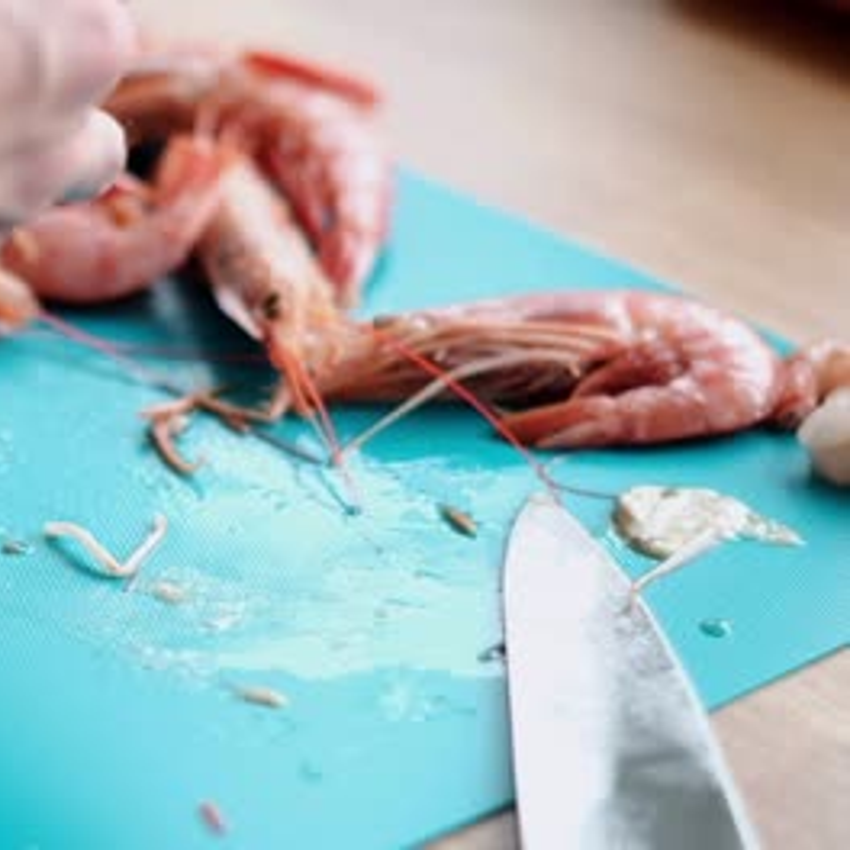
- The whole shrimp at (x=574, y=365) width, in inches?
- 1.6in
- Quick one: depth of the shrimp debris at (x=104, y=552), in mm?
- 817mm
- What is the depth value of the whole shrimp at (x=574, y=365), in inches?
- 35.6in
